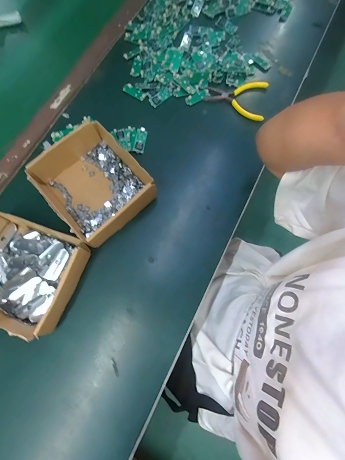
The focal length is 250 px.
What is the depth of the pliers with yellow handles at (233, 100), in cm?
48.2
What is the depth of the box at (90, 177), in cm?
41.2
